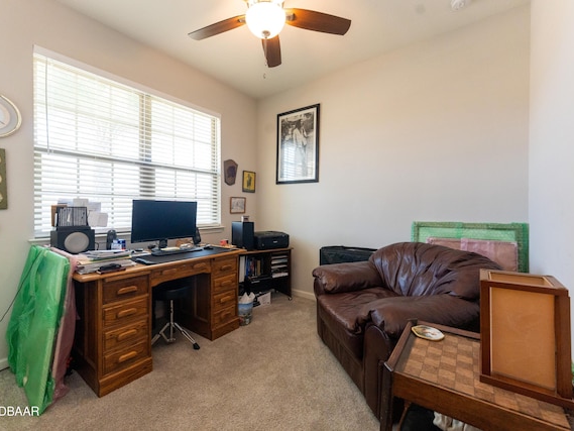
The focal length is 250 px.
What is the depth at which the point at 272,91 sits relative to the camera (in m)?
3.63

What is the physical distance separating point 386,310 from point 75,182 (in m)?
2.62

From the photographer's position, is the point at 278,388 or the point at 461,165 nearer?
the point at 278,388

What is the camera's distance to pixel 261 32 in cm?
162

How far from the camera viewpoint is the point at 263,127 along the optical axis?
12.6 feet

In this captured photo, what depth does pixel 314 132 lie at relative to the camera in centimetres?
334

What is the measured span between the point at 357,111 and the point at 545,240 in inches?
83.0

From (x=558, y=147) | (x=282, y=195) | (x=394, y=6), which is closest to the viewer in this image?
(x=558, y=147)

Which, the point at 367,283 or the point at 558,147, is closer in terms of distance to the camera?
the point at 558,147

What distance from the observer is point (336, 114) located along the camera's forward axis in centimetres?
318

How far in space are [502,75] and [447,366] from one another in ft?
8.42

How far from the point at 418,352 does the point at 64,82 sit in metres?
3.07

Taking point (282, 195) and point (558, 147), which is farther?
point (282, 195)

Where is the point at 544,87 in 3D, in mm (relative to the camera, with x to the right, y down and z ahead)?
(1725, -862, 1743)

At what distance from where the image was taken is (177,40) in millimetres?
2487

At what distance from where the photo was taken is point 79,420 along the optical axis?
4.58 feet

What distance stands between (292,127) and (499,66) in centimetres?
221

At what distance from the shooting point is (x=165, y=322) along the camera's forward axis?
2621mm

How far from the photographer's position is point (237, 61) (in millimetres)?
2849

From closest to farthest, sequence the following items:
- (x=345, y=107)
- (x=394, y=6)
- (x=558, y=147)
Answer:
(x=558, y=147) < (x=394, y=6) < (x=345, y=107)

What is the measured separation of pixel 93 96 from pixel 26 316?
1845 mm

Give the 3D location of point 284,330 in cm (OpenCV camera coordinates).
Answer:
(-2, 114, 250)

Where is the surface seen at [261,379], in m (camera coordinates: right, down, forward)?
(-0.18, 1.16, 1.79)
